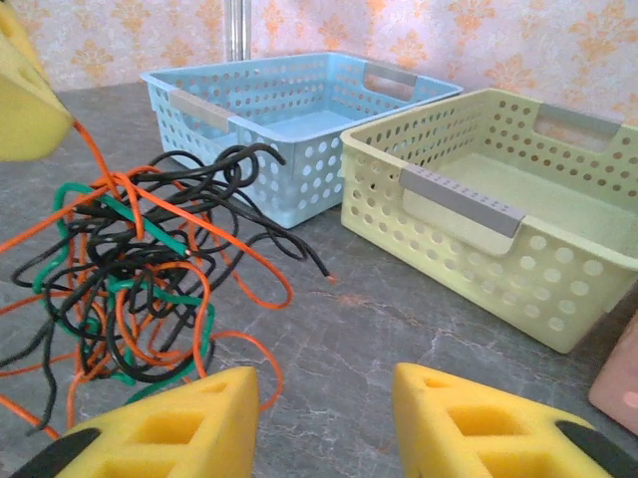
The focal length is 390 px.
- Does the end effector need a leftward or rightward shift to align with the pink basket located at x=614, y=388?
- I'm going with right.
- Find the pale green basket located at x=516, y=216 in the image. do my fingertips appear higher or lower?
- The fingertips are lower in the image.
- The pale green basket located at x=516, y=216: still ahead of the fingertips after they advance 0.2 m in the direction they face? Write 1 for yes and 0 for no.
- 0
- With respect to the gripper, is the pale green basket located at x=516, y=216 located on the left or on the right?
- Right, no doubt.
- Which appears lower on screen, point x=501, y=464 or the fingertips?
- Point x=501, y=464 is lower in the shot.
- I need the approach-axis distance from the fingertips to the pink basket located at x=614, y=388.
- Something like 0.078 m.
